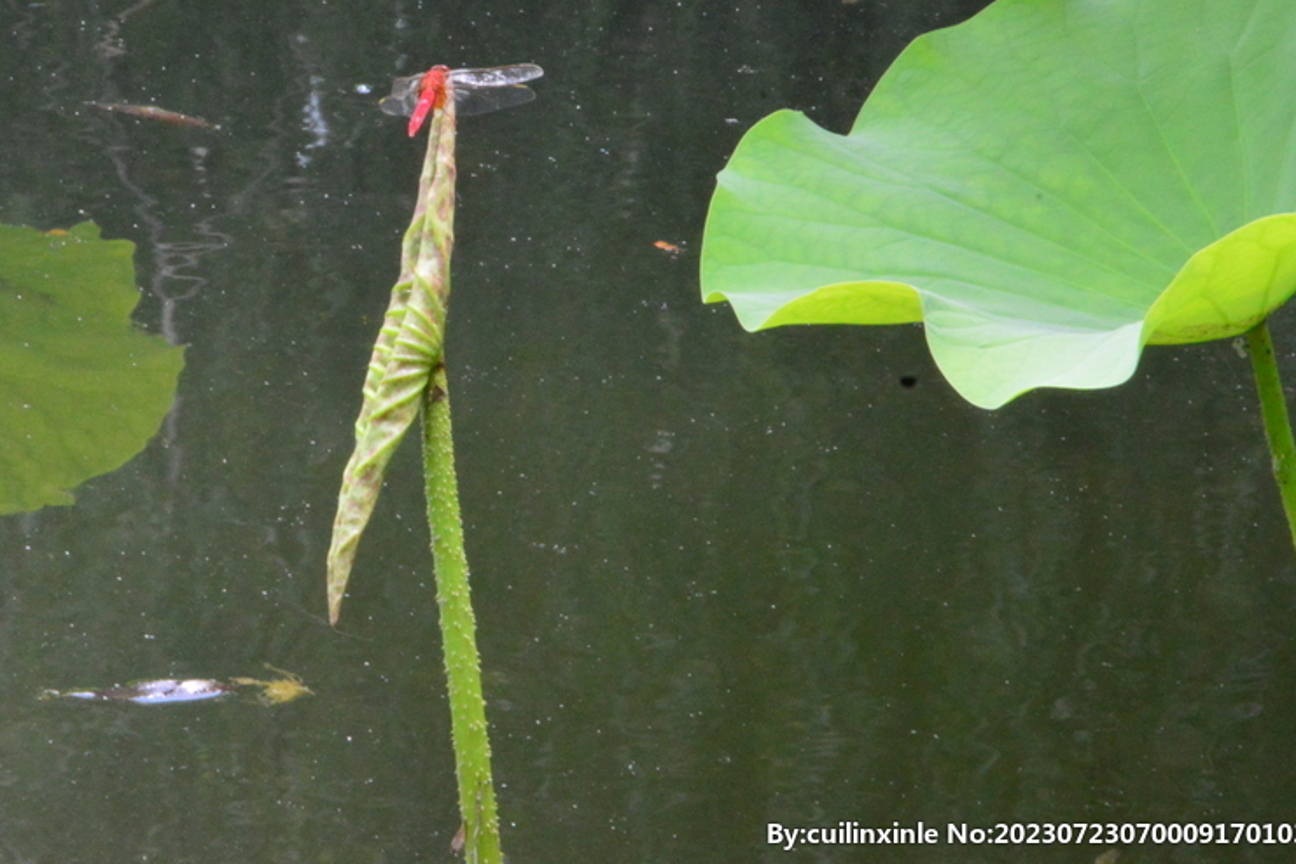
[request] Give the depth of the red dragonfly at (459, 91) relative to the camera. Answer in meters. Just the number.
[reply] 0.819
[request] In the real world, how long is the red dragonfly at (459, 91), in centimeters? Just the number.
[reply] 6.4
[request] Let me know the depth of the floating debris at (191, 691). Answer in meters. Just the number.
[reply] 0.923
